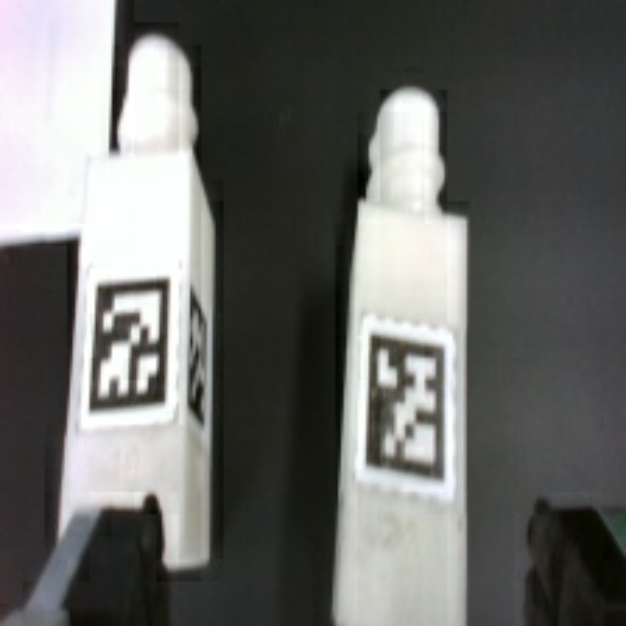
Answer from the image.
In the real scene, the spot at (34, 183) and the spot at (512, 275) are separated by 16.8 cm, point to point.
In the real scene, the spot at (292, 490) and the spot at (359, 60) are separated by 9.3 cm, point to point.
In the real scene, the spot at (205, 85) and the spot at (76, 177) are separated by 4.9 cm, point to point.
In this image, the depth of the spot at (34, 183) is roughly 15.6 cm.
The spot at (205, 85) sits 16.5 cm from the camera.
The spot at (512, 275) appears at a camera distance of 15.3 cm.
